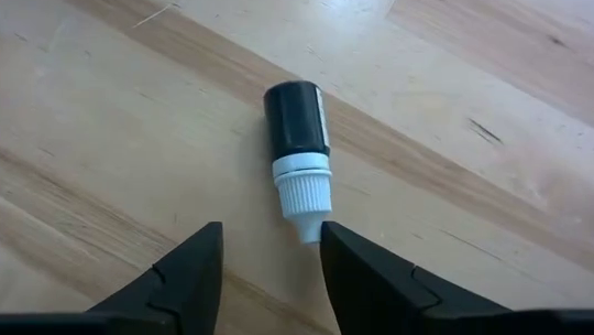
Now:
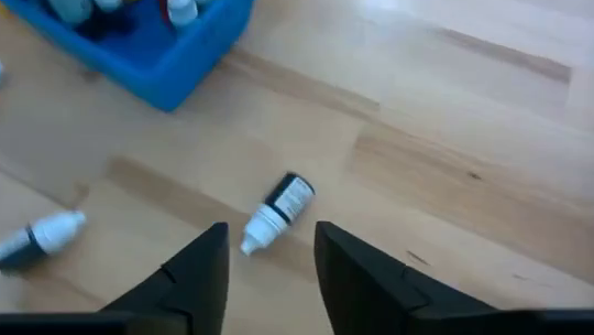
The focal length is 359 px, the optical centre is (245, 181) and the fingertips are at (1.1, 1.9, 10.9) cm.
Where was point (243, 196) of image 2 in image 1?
[250, 28]
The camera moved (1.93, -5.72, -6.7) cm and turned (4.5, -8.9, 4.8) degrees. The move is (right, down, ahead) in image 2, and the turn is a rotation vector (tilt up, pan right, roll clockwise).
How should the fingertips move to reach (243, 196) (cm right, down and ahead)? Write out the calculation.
Match in image 1: (250, 28)
Lens distortion: small
Corrected for the turn = (250, 28) rotated by (-4.5, 8.9, -4.8) degrees = (294, 57)
Parallax in y = 57 - 196 = -139 px
Pixels from centre = 57 - 181 = -124 px
Depth = (focal length * move down - pixels from centre * move ahead) / parallax = (359 * (-5.72) - (-124) * (-6.7)) / (-139) = (-2053.48 - 830.8) / (-139) = -2884.28 / (-139) = 20.8 cm
Right of the camera = (x - centre x) * depth / focal length = (243 - 245) * 20.8 / 359 = -0.1 cm
Down from the camera = (y - centre y) * depth / focal length = (196 - 181) * 20.8 / 359 = 0.9 cm
From the fingertips = (right, down, depth) - fingertips = (-0.1, 0.9, 20.8) - (1.1, 1.9, 10.9) = (-1.2, -1.0, 9.9) cm
Between the fingers? no
